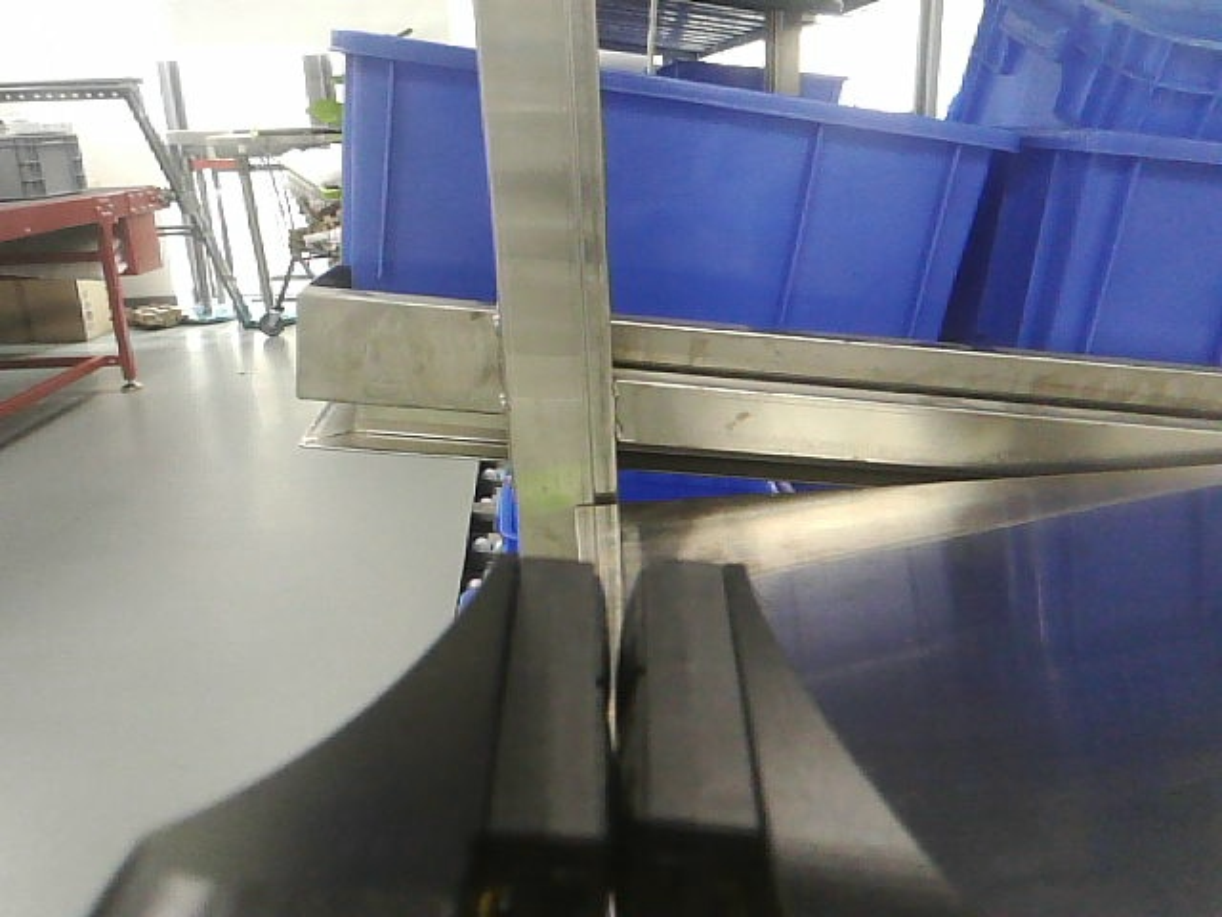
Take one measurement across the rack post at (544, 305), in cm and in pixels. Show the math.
True span: about 6.0 cm
Edges: (498, 309), (607, 302)
Apparent span = sqrt((607 - 498)^2 + (309 - 302)^2) = 109 px
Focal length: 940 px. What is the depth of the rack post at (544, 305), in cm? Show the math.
Depth = focal length * true span / apparent span = 940 * 6.0 / 109 = 51.7 cm
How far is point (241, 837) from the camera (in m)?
0.063
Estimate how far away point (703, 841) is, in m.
0.071
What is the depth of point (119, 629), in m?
1.688
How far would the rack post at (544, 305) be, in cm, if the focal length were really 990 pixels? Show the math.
Depth = focal length * true span / apparent span = 990 * 6.0 / 109 = 54.5 cm
